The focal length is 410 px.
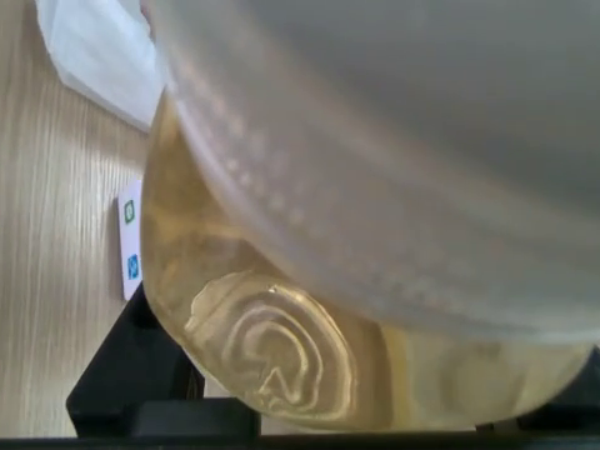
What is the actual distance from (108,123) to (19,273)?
151 millimetres

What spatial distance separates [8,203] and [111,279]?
0.09 meters

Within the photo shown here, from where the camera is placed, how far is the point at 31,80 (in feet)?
1.08

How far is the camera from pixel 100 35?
11.88 inches

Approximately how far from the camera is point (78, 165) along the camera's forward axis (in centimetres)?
33.2

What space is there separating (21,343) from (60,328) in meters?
0.03

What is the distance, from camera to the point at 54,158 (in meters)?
0.32

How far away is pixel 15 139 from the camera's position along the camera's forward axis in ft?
1.01

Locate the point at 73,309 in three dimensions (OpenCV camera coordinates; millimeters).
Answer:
(-170, 63, 298)

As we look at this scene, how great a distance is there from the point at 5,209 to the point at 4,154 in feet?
0.14

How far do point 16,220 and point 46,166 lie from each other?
50mm

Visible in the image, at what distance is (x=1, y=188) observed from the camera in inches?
11.45

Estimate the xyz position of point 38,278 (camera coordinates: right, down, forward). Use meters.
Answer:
(-0.191, 0.039, 0.289)

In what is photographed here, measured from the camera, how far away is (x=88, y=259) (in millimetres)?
316

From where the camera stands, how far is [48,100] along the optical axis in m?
0.33

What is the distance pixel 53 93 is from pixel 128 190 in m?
0.11

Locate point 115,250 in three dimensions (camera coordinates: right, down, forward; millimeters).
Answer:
(-153, 21, 332)

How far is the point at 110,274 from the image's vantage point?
0.32 meters
